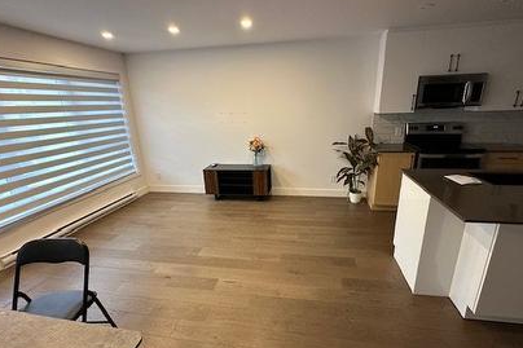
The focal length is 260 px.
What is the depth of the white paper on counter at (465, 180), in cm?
211.9
